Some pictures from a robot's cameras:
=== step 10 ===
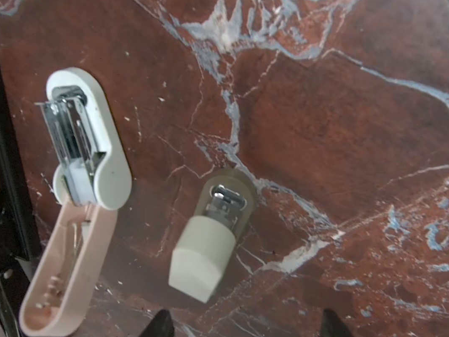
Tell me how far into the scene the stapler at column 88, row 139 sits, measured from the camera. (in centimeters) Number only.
13.8
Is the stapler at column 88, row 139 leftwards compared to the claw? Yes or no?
Yes.
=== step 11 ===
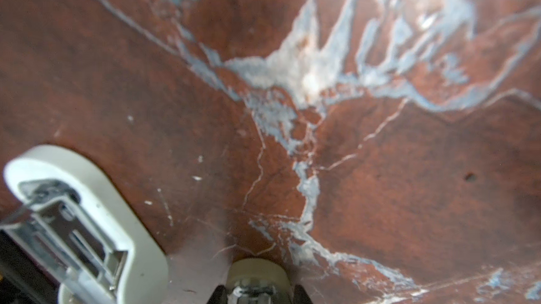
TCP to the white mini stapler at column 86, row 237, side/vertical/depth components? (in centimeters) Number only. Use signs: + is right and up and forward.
(-5.7, +4.0, -0.7)
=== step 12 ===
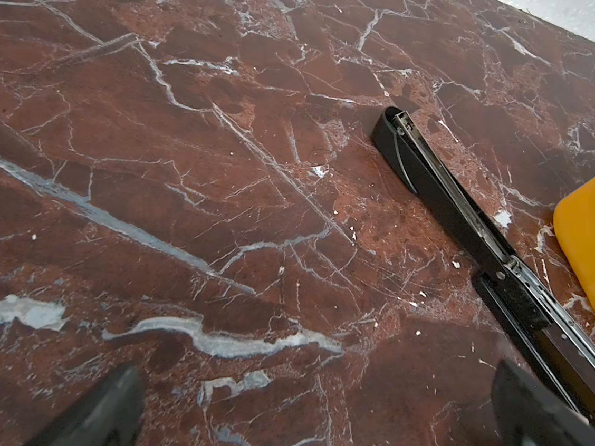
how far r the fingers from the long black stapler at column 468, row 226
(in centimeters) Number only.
20.4
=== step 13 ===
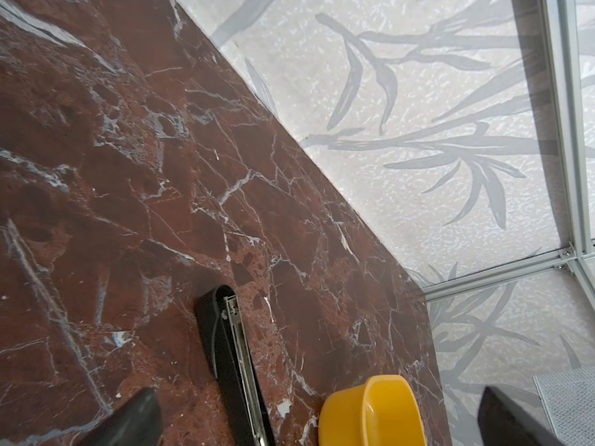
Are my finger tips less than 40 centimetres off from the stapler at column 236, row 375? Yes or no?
Yes.
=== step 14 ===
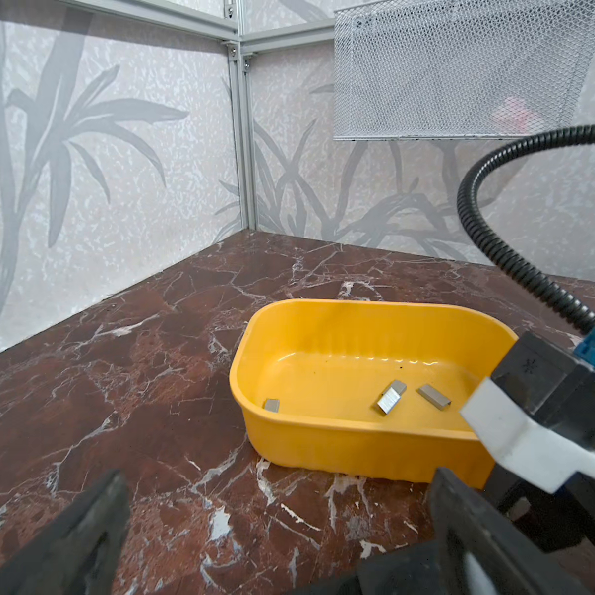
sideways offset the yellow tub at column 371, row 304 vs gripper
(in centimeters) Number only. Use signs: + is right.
+10.0
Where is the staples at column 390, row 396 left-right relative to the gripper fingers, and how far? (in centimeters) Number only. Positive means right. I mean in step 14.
+10.9
